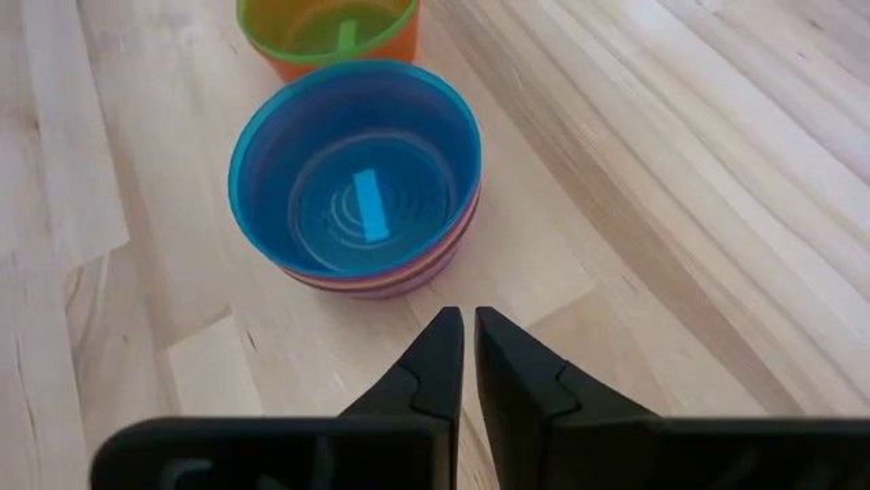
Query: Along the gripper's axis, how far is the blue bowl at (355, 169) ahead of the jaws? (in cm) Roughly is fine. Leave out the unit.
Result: 15
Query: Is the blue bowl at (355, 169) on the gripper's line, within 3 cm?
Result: No
